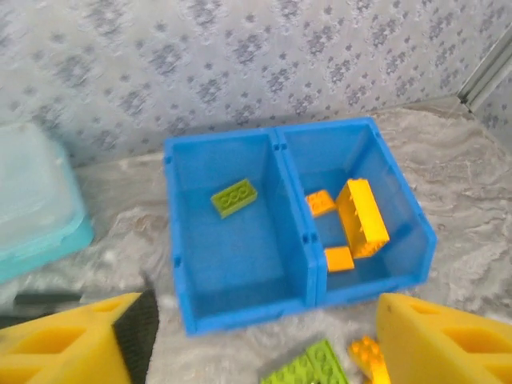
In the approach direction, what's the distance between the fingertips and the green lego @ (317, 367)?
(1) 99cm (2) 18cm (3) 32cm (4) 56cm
2
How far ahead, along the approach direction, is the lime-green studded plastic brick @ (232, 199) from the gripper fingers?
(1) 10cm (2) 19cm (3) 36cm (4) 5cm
3
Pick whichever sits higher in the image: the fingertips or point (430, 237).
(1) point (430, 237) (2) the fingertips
1
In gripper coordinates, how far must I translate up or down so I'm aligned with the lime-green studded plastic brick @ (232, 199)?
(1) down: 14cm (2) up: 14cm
1
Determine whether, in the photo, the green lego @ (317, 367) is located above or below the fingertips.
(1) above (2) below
2
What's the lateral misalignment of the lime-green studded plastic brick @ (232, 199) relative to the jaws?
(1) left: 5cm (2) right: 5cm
1
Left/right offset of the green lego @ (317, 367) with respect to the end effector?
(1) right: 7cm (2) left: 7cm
1
